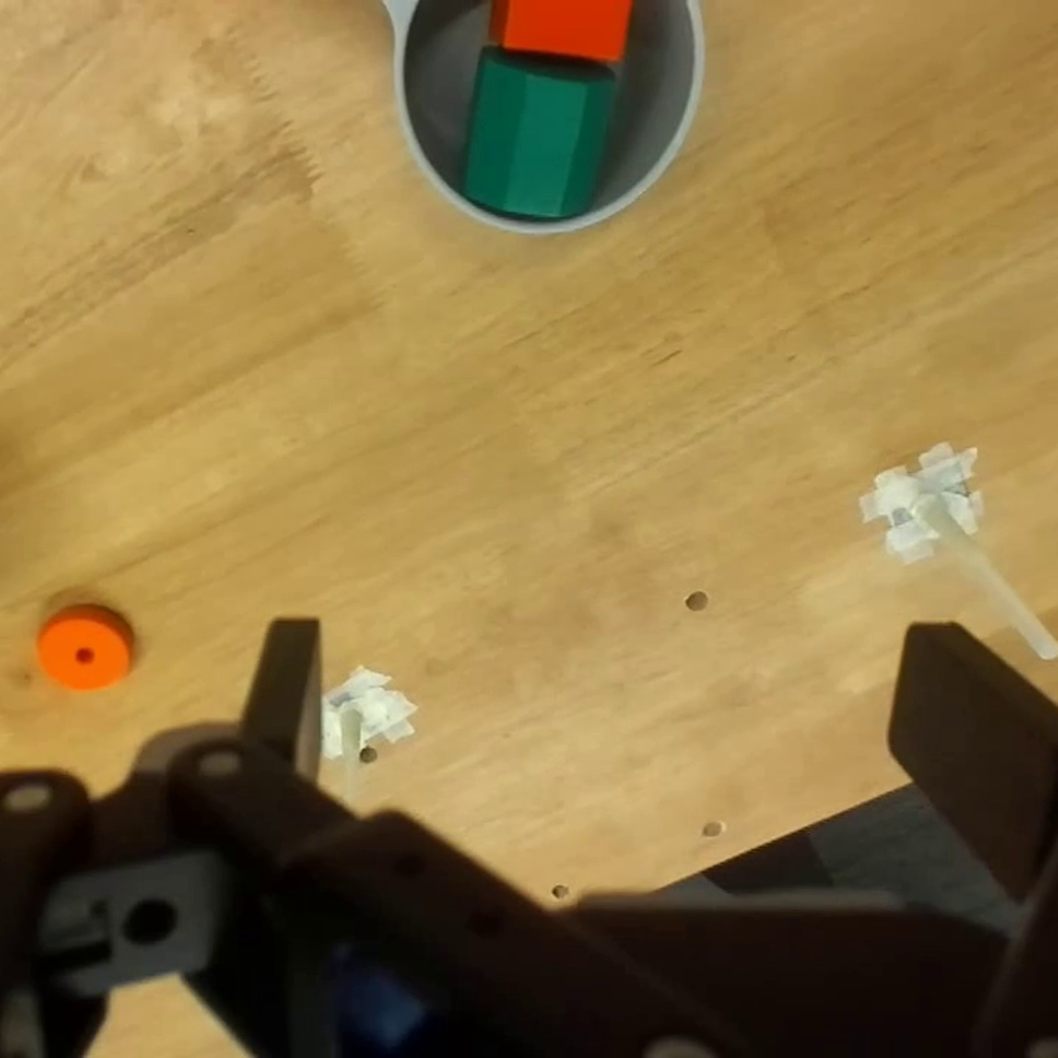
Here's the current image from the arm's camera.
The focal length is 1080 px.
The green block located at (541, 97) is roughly 3.9 cm across.
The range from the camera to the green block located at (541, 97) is 29.3 cm.
